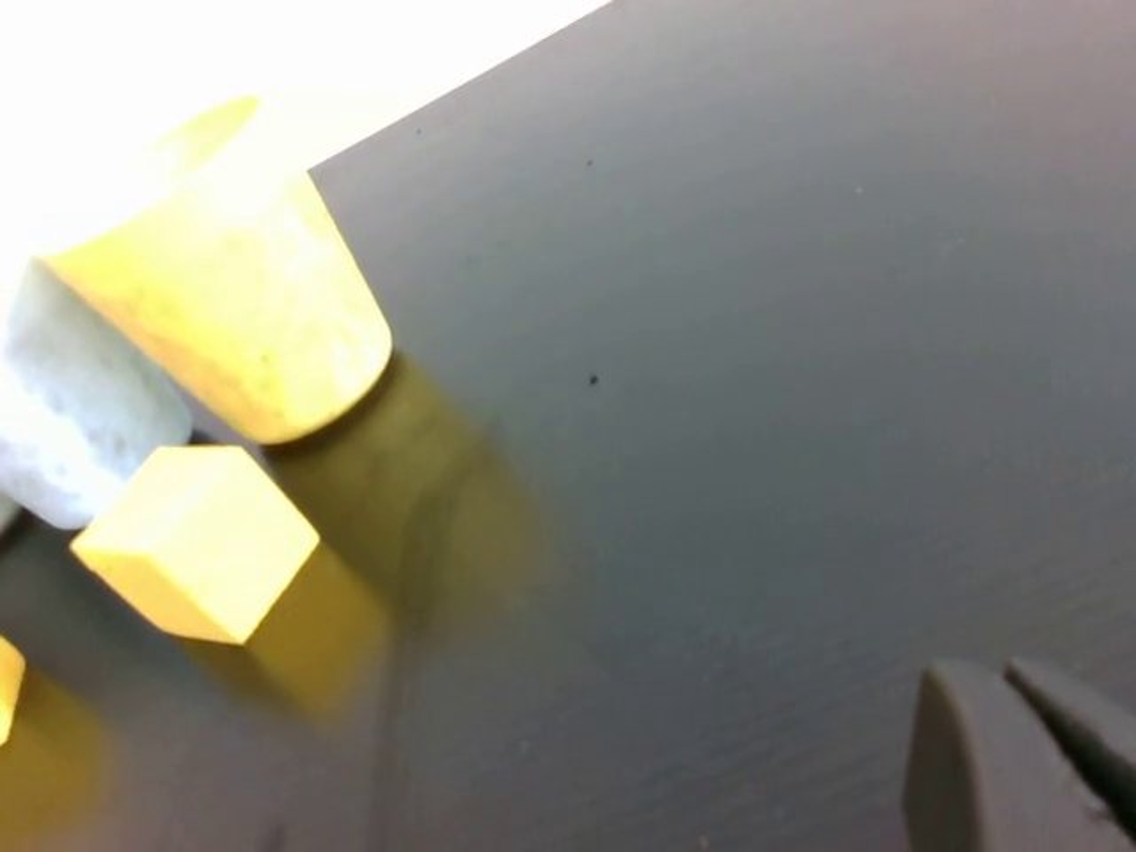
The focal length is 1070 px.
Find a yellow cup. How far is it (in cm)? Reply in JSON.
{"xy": [206, 247], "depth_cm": 24.7}
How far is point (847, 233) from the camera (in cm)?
24.8
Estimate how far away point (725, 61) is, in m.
0.347
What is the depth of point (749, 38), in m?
0.352
